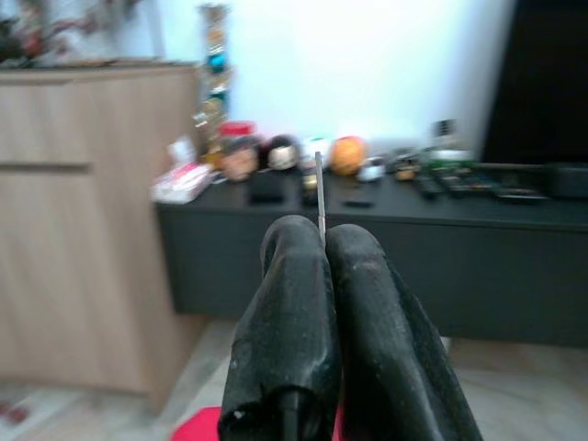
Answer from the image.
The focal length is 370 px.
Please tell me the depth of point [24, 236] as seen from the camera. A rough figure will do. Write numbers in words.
seven hundred eighty-four millimetres
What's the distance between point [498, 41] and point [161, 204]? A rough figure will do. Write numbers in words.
nine hundred seventy-two millimetres
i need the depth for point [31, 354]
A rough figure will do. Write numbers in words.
nine hundred thirty-one millimetres
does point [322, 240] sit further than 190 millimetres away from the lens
no
